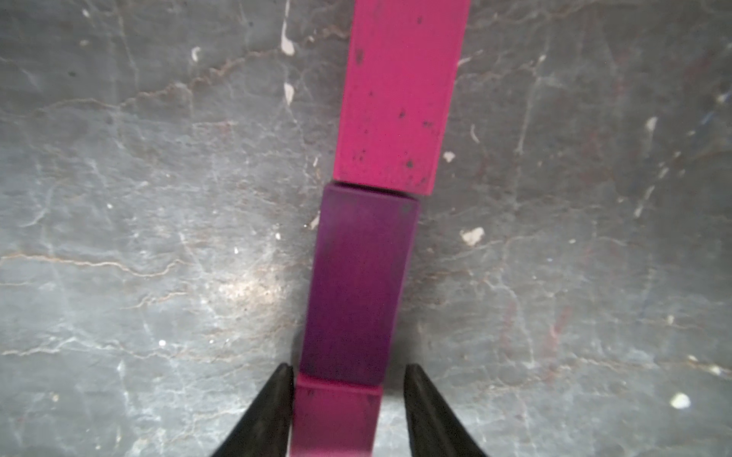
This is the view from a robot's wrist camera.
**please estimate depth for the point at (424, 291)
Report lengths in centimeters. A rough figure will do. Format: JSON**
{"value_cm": 9}

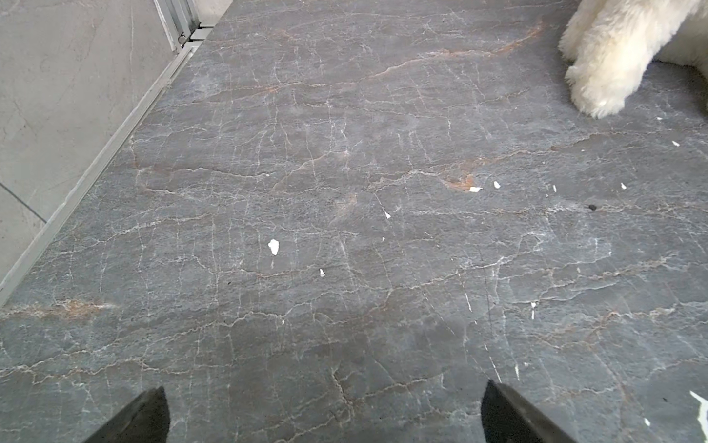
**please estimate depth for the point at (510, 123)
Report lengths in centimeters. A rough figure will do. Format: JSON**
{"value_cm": 25}

